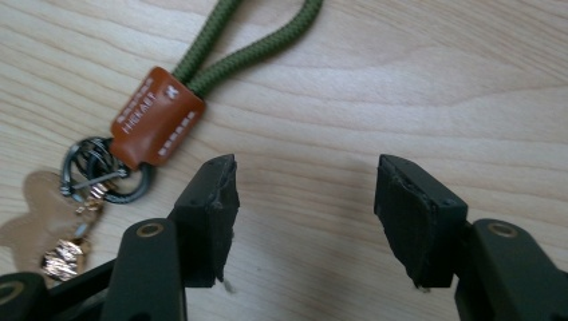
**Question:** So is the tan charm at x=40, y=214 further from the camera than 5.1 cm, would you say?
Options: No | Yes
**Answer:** Yes

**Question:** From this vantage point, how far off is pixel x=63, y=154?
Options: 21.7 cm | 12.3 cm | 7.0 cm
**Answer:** 12.3 cm

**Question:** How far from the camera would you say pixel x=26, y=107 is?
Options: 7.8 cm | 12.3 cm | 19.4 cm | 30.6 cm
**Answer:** 12.3 cm

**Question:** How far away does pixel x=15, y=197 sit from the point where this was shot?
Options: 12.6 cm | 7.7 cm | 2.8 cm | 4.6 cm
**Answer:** 12.6 cm

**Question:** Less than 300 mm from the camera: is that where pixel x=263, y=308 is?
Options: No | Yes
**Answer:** Yes

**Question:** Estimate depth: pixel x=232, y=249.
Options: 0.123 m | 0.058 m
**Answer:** 0.123 m

